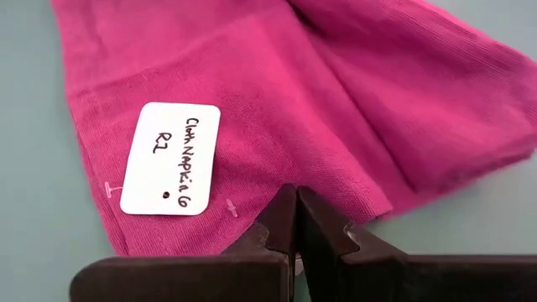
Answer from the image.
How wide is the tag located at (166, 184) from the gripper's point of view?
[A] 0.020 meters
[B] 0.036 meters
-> B
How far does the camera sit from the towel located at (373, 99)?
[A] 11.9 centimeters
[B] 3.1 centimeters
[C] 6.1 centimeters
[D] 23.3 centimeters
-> A
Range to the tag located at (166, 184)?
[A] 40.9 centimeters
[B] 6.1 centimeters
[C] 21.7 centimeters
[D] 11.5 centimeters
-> D
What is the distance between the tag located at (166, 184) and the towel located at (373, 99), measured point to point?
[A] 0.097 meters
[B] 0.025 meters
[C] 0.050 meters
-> A
